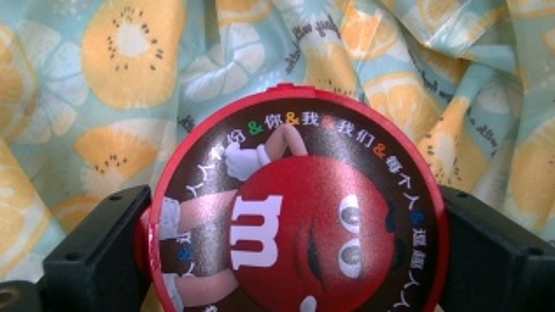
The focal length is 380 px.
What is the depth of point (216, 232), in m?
0.077
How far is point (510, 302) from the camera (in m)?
0.066
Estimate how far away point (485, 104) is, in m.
0.156
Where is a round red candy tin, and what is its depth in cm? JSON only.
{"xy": [300, 228], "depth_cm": 7.7}
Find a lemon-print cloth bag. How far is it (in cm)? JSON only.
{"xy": [56, 70], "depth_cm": 13.8}
